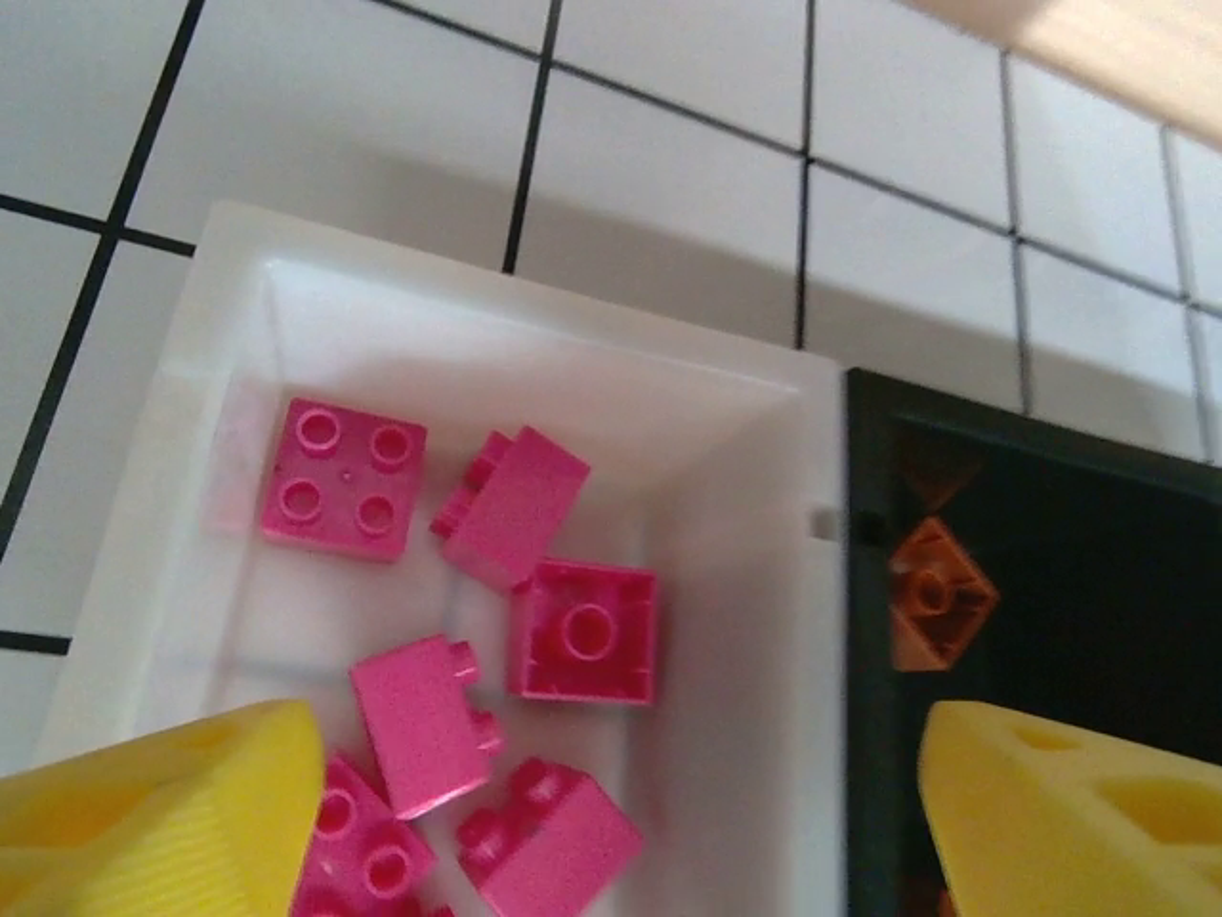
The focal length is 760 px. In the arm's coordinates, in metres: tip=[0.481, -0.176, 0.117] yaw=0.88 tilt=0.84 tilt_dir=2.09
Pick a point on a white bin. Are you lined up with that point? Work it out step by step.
White bin: pixel (711, 438)
Where the gripper would land if lowered vertically: (484, 724)
Error right in the picture ≈ 0.041 m
Error up in the picture ≈ 0.061 m
Picture right, in the arm's axes = (cos(yaw), sin(yaw)) = (cos(0.88), sin(0.88)) = (0.637, 0.771)
Picture up, in the arm's axes = (-sin(yaw), cos(yaw)) = (-0.771, 0.637)
Move = error right * picture right + error up * picture up = 0.041 * (0.637, 0.771) + 0.061 * (-0.771, 0.637) = (-0.021, 0.070) m
New position = tip + move = (0.481, -0.176) + (-0.021, 0.070) = (0.460, -0.106) m
Distance to move = sqrt((-0.021)^2 + 0.070^2) = 0.073 m
Lined up (within 0.02 m)? 0.073 >= 0.02, so no
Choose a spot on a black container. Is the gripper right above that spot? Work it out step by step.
Black container: pixel (1093, 533)
Where the gripper would land if lowered vertically: (484, 724)
Error right in the picture ≈ 0.165 m
Error up in the picture ≈ 0.051 m
Picture right, in the arm's axes = (cos(yaw), sin(yaw)) = (cos(0.88), sin(0.88)) = (0.637, 0.771)
Picture up, in the arm's axes = (-sin(yaw), cos(yaw)) = (-0.771, 0.637)
Move = error right * picture right + error up * picture up = 0.165 * (0.637, 0.771) + 0.051 * (-0.771, 0.637) = (0.066, 0.160) m
New position = tip + move = (0.481, -0.176) + (0.066, 0.160) = (0.547, -0.016) m
Distance to move = sqrt(0.066^2 + 0.160^2) = 0.173 m
Lined up (within 0.02 m)? 0.173 >= 0.02, so no
